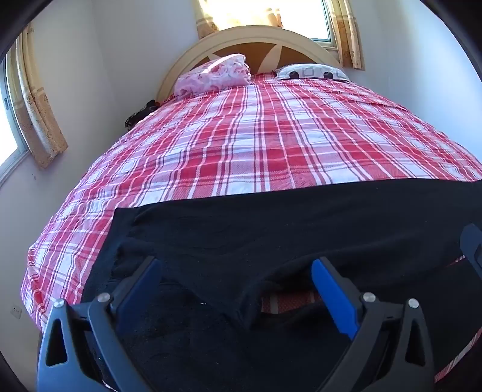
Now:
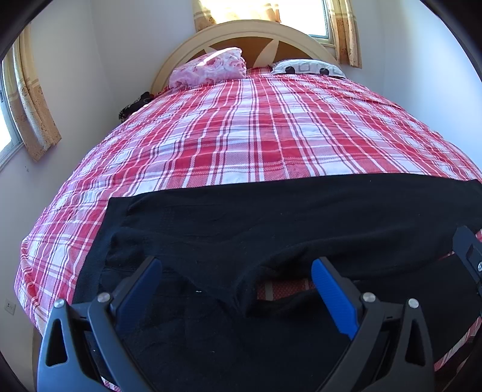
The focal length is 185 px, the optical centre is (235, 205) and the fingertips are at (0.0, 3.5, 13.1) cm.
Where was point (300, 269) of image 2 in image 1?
[306, 281]
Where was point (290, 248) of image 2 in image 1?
[295, 260]
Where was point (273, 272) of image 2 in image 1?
[278, 286]
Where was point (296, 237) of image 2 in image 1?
[302, 248]
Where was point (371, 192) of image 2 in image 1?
[377, 200]
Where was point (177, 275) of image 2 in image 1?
[182, 287]
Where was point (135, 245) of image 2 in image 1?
[141, 256]
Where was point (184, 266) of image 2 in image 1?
[188, 279]
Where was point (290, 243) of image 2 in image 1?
[296, 255]
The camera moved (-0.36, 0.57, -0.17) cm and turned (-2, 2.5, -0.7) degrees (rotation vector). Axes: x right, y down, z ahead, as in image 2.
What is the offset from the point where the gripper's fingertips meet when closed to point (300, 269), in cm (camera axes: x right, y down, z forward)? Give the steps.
Same point in image 1: (306, 281)
Lens distortion: too large to triangulate
Estimated depth: about 14.7 cm
Right of the camera: about 5.7 cm
Down from the camera: about 5.5 cm
Offset = (right, down, depth) - fingertips = (5.7, 5.5, 14.7) - (0.0, 3.5, 13.1) = (5.7, 2.0, 1.6) cm
If I closed now, would that point be between the fingertips? no
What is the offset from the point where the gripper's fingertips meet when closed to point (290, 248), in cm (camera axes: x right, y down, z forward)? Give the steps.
Same point in image 1: (295, 260)
Lens distortion: small
With the camera's turn undone = (295, 260) rotated by (2, -2.5, 0.7) degrees = (285, 253)
Shift in x = 285 - 290 = -5 px, too small to triangulate
Estimated depth: about 15.2 cm
Right of the camera: about 4.8 cm
Down from the camera: about 3.6 cm
Offset = (right, down, depth) - fingertips = (4.8, 3.6, 15.2) - (0.0, 3.5, 13.1) = (4.8, 0.1, 2.1) cm
If I closed now, would that point be between the fingertips? no
